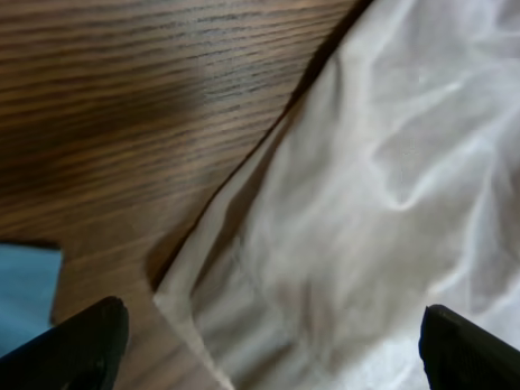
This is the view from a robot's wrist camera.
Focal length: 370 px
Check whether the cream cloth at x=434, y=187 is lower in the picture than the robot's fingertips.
No.
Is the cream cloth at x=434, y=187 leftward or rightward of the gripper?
I'm going with right.
